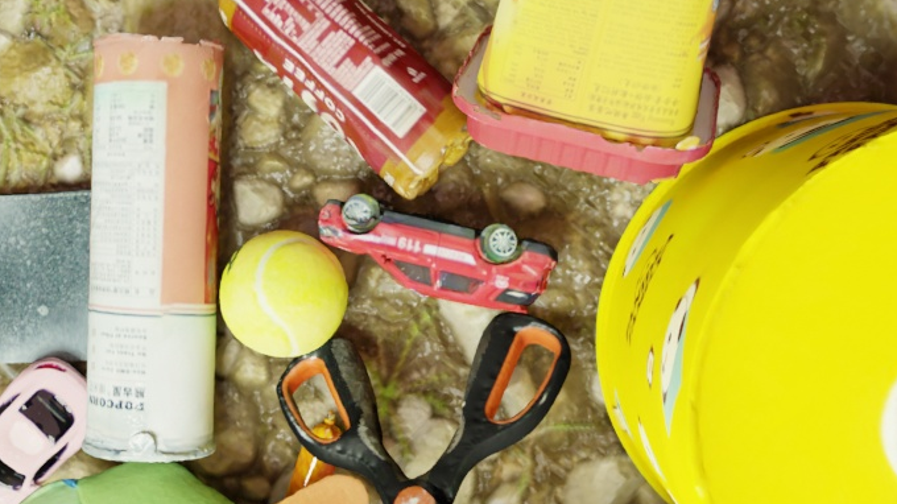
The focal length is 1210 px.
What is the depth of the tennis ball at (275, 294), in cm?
61.9
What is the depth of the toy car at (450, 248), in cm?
60.6
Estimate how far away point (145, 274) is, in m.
0.598
